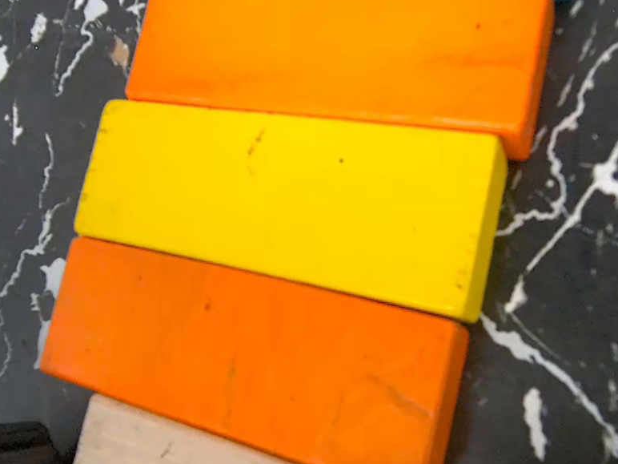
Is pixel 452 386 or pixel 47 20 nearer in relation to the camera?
pixel 452 386

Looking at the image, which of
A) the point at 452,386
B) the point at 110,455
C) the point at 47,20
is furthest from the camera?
the point at 47,20

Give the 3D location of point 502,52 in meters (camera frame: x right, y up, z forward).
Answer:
(0.034, 0.029, 0.091)

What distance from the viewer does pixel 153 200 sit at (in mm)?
114

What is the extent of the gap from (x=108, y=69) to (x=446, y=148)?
0.342 ft

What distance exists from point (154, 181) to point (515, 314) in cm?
7.5

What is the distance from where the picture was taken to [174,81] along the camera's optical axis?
12.4 centimetres

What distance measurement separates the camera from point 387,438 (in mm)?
82

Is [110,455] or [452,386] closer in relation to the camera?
[452,386]

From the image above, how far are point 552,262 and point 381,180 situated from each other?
0.113 ft

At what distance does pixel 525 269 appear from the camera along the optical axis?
0.311ft

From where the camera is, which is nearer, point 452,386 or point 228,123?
point 452,386

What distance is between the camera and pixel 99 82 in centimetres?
15.7

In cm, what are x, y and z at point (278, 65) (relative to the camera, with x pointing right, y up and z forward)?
(-0.5, 3.1, 11.2)

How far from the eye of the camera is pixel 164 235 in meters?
0.111

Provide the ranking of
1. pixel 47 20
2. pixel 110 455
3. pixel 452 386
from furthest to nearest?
pixel 47 20
pixel 110 455
pixel 452 386

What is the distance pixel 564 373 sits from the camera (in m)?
0.087

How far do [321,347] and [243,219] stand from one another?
2.8 centimetres

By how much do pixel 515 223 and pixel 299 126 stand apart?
0.144ft

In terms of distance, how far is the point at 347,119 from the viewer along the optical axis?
103 millimetres

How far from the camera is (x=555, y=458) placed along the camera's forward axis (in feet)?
0.279

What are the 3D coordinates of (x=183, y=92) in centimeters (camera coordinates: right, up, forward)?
(-2.5, 2.7, 12.2)

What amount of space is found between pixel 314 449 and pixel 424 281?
3.1 centimetres
